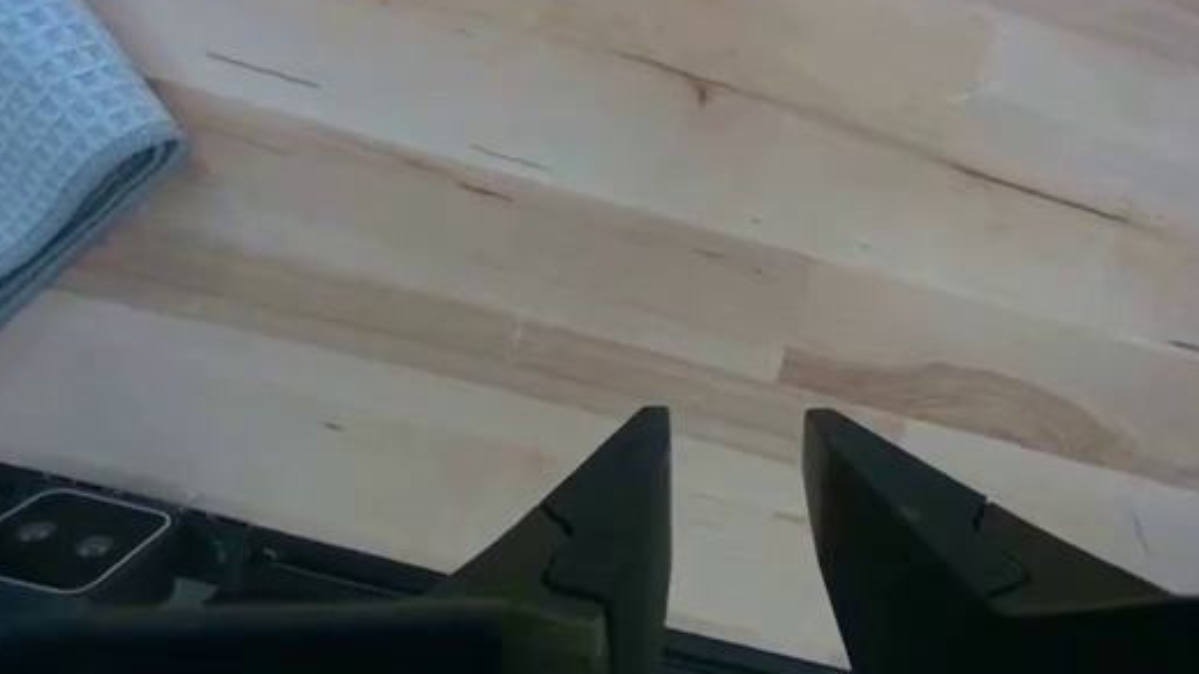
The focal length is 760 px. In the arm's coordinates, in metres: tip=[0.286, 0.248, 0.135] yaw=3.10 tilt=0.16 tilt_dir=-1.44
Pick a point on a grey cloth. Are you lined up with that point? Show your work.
Grey cloth: at (63, 130)
Going straight down, the gripper lands at: (728, 278)
Error right in the picture ≈ -0.191 m
Error up in the picture ≈ 0.046 m
Picture right, in the arm's axes = (cos(yaw), sin(yaw)) = (cos(3.10), sin(3.10)) = (-0.999, 0.042)
Picture up, in the arm's axes = (-sin(yaw), cos(yaw)) = (-0.042, -0.999)
Move = error right × picture right + error up × picture up = -0.191 × (-0.999, 0.042) + 0.046 × (-0.042, -0.999) = (0.189, -0.054) m
Target = tip + move = (0.286, 0.248) + (0.189, -0.054) = (0.475, 0.194) m
Distance to move = √(0.189² + (-0.054)²) = 0.197 m
Lined up (within 0.02 m)? 0.197 ≥ 0.02, so no
